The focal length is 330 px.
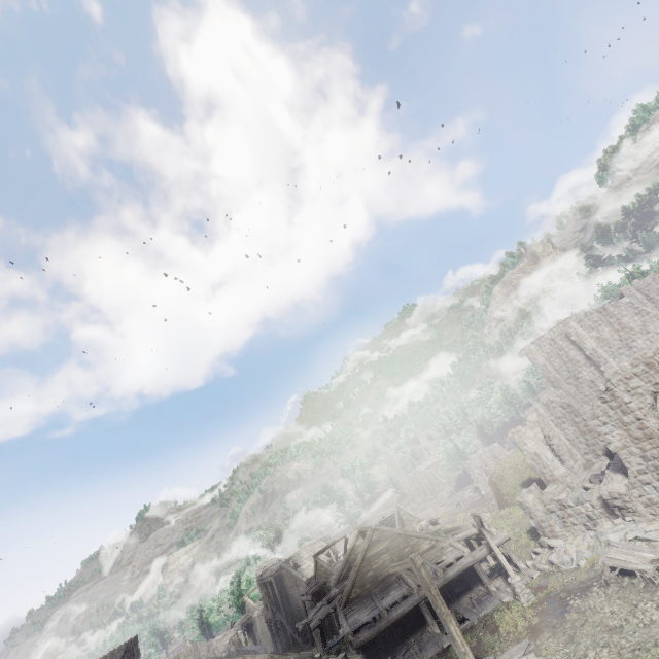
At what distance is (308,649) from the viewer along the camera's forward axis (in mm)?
41000

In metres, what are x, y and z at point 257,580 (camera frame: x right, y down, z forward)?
(-11.35, 39.76, 52.25)

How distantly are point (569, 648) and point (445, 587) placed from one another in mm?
9468

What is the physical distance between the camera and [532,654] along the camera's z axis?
502 inches

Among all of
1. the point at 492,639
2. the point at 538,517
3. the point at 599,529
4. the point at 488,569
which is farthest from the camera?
the point at 488,569

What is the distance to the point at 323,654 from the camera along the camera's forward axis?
23.1 metres

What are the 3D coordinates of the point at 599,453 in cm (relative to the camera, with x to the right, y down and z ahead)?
(2244, 1030, 2736)

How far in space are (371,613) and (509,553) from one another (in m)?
9.40

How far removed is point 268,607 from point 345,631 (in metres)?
41.7

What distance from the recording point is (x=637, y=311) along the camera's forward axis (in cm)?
3228

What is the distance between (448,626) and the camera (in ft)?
32.1

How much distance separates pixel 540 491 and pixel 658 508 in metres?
6.09

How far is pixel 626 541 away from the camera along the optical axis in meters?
17.3

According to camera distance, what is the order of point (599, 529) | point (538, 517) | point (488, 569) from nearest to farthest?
1. point (599, 529)
2. point (538, 517)
3. point (488, 569)

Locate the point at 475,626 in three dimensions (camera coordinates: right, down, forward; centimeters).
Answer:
(822, 1675, 1858)

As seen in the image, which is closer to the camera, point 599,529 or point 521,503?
point 599,529

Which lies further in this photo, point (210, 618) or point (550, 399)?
point (210, 618)

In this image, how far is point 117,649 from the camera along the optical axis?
28.6 m

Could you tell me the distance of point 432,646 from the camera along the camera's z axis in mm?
18297

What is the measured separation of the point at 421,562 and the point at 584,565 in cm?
1463

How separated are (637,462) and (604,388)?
415cm

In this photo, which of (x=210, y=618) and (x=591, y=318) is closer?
(x=591, y=318)

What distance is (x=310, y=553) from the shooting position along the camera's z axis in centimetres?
5216
